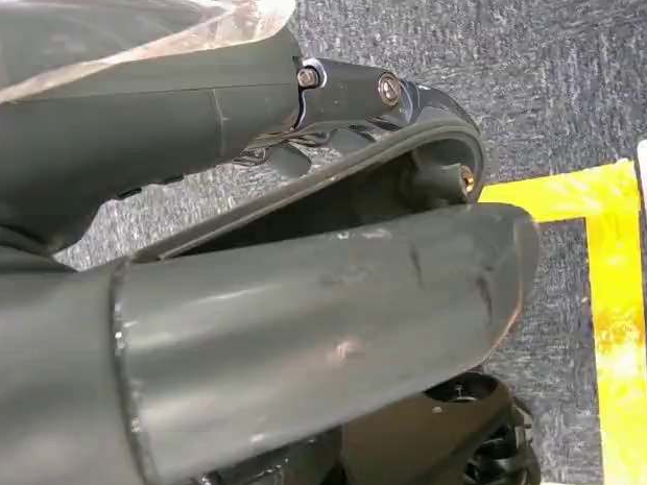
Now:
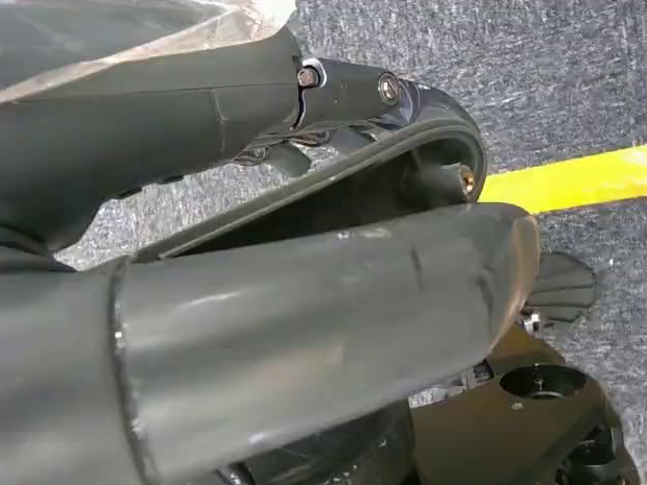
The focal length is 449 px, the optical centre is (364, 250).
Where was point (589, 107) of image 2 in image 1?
[513, 138]
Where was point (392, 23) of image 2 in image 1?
[337, 47]
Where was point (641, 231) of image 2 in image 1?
[557, 251]
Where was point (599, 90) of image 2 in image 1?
[522, 123]
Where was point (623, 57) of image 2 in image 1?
[542, 96]
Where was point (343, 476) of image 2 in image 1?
[276, 468]
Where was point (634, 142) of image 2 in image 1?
[551, 171]
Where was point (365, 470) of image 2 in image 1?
[296, 464]
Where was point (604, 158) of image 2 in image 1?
[526, 184]
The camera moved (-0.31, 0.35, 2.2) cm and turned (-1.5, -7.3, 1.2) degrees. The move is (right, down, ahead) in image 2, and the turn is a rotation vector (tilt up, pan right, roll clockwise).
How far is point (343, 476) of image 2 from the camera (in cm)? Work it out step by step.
Match in image 1: (276, 468)
Lens distortion: small
Corrected for the turn = (276, 468) rotated by (1.5, 7.3, -1.2) degrees = (339, 452)
Disparity in y = 452 − 476 = -24 px
Pixels from centre = 452 − 250 = 202 px
Depth = (focal length × move down − pixels from centre × move ahead) / disparity = (449 × 0.35 − 202 × 2.2) / (-24) = (157.15 − 444.4) / (-24) = -287.25 / (-24) = 12.0 cm
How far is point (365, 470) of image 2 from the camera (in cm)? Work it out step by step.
Match in image 1: (296, 464)
Lens distortion: small
Corrected for the turn = (296, 464) rotated by (1.5, 7.3, -1.2) degrees = (358, 448)
Disparity in y = 448 − 470 = -22 px
Pixels from centre = 448 − 250 = 198 px
Depth = (focal length × move down − pixels from centre × move ahead) / disparity = (449 × 0.35 − 198 × 2.2) / (-22) = (157.15 − 435.6) / (-22) = -278.45 / (-22) = 12.7 cm
